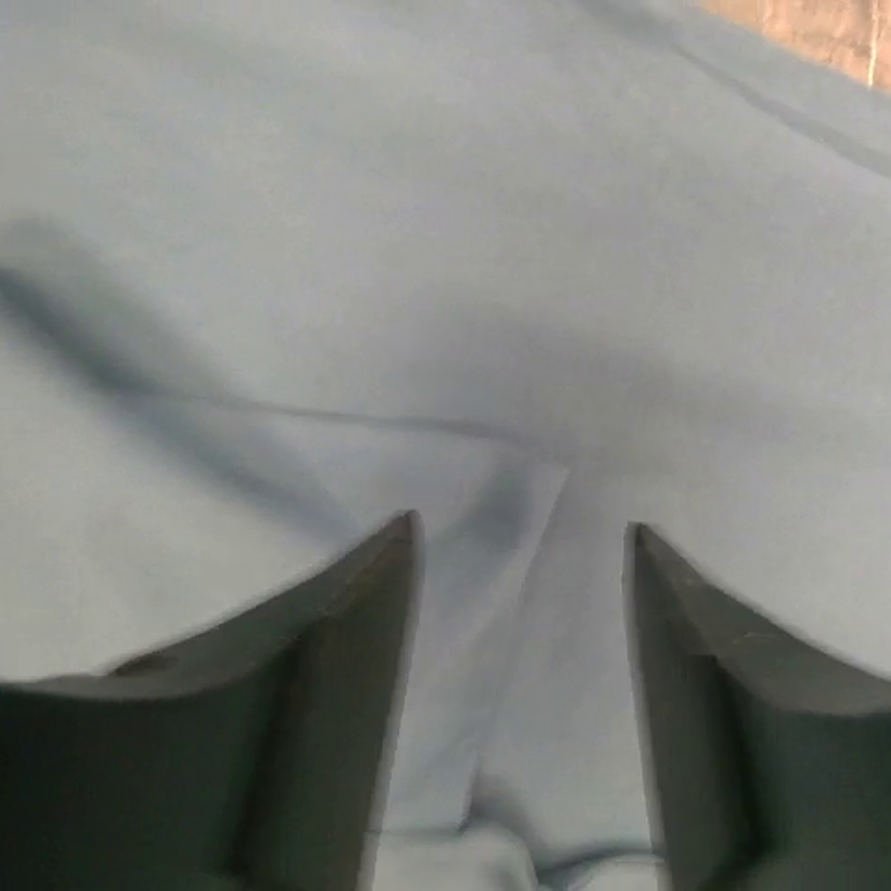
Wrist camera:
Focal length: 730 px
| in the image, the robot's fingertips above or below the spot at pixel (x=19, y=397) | below |
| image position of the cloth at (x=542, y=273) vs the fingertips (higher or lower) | higher |
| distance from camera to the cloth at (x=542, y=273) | 23 cm |
